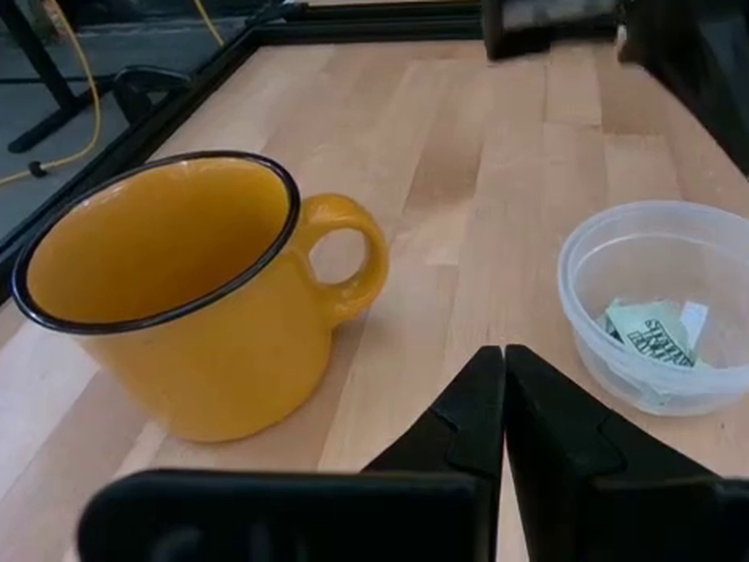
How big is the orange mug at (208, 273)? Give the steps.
Physical size ≈ 13.4 cm
Opposite edges: (101, 186), (325, 367)
Size in the image = √((325 - 101)² + (367 - 186)²) = 288 px
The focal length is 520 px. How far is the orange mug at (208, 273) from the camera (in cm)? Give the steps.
Depth = focal length · physical size / size in the image = 520 · 13.4 / 288 = 24.2 cm
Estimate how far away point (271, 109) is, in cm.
49.8
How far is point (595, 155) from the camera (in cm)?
39.6
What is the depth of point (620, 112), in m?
0.439
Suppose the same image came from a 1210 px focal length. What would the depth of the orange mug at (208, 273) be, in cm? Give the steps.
Depth = focal length · physical size / size in the image = 1210 · 13.4 / 288 = 56.3 cm
